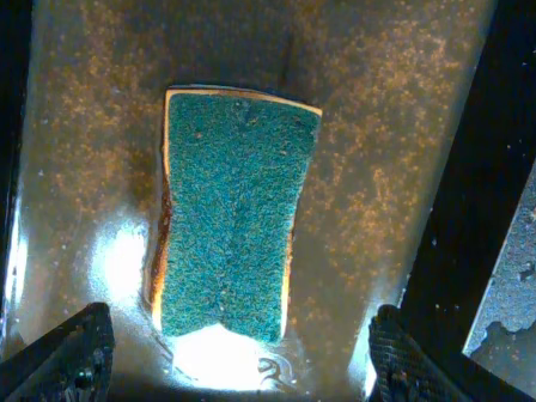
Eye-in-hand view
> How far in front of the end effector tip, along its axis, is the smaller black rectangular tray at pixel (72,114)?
2.9 in.
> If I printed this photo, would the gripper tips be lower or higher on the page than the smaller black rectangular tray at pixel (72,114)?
Lower.
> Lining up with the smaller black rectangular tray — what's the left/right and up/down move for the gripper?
Left 2.5 in, then up 1.3 in.
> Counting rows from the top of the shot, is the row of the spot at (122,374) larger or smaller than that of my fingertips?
Larger.
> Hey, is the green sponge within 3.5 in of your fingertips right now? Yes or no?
Yes.
